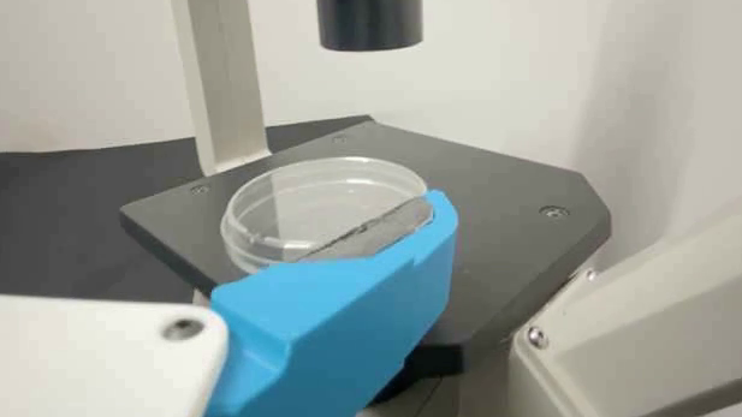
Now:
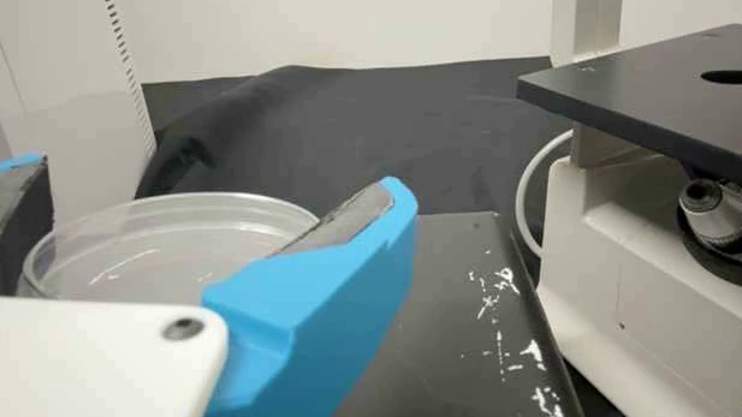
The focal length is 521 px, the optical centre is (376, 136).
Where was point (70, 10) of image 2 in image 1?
out of view
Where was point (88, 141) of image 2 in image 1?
out of view
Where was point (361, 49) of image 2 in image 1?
[92, 128]
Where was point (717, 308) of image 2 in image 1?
out of view
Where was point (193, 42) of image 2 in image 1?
out of view
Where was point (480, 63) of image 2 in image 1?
hidden
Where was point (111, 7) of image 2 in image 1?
out of view
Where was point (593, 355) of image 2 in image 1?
out of view
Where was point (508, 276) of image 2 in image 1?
out of view
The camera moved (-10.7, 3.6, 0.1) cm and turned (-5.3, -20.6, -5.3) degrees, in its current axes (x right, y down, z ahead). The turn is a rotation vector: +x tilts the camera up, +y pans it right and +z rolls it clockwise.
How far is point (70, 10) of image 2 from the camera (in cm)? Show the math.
Match in image 1: out of view, so can't triangulate
Depth by eye ≈ 48.1 cm
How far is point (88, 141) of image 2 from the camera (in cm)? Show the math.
Match in image 1: out of view, so can't triangulate
Depth by eye ≈ 47.8 cm
